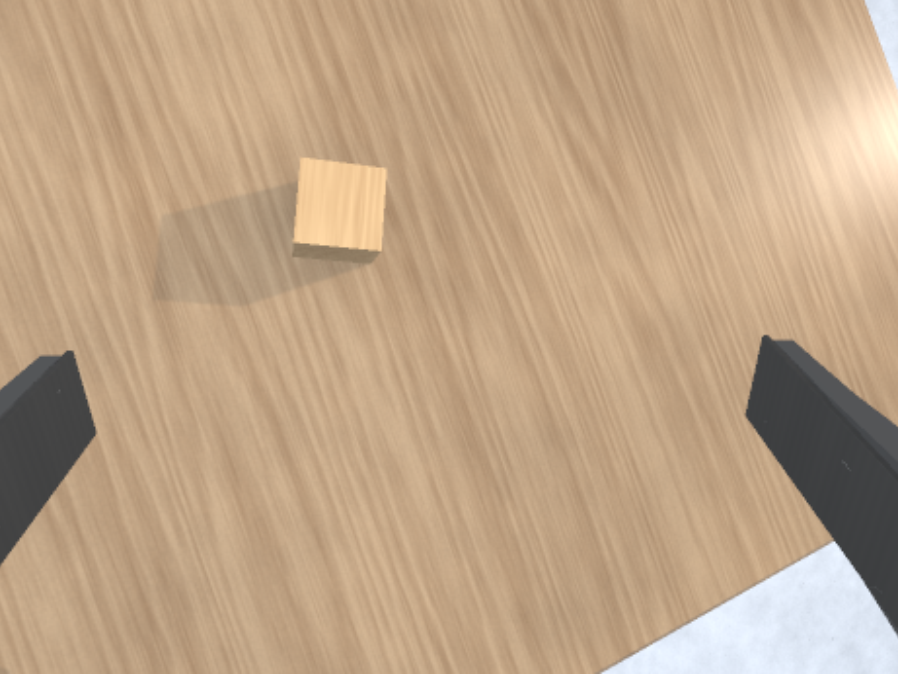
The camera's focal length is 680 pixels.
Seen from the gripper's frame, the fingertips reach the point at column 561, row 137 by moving 4 centimeters to the right, 1 centimeter up and 10 centimeters forward.
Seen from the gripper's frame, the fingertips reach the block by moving 2 centimeters to the left, 1 centimeter up and 6 centimeters forward.
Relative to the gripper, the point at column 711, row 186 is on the right.
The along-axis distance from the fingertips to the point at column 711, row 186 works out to 10 centimeters.
